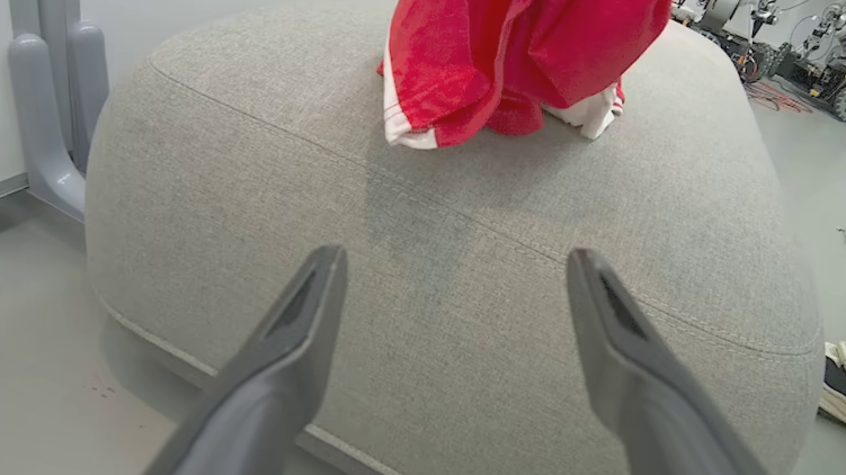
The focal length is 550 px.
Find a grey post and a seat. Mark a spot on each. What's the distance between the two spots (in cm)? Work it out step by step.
Grey post: pixel (45, 73), depth ≈ 56.3 cm
Seat: pixel (450, 221), depth ≈ 33.3 cm
Offset in the image plane ≈ 44.9 cm
Depth offset = 56.3 − 33.3 = 23.0 cm
Straight-line distance = √(offset in the image plane² + depth offset²) = √(44.9² + 23.0²) = 50.4 cm
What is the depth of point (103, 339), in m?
0.556
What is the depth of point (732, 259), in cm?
34.7
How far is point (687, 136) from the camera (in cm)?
47.3
